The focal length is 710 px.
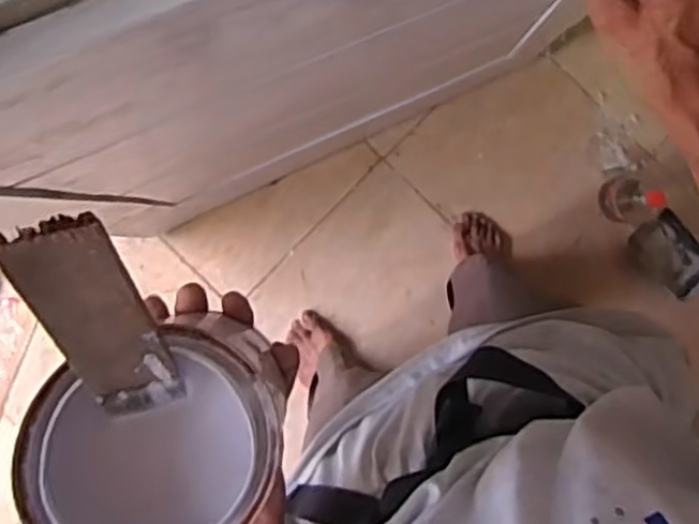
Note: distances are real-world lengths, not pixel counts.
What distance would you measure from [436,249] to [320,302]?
246mm

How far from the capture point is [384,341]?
1423 millimetres

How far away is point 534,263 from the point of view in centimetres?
143.7

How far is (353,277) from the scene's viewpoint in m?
1.424

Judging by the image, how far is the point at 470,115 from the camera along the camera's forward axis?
136.8 centimetres

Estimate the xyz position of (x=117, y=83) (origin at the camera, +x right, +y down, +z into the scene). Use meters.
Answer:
(-0.151, -0.122, 0.486)

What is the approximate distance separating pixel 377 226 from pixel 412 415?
3.069 ft

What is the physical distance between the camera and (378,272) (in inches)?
56.00

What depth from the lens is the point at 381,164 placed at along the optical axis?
140.2 centimetres

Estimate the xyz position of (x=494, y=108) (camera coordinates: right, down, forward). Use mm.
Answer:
(292, -306, 1362)

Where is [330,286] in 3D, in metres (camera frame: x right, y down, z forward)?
(-0.026, 0.037, 1.423)

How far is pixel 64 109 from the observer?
504 mm

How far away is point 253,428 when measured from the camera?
34.0cm

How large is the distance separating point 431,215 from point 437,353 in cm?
83.1

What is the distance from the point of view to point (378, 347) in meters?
1.421
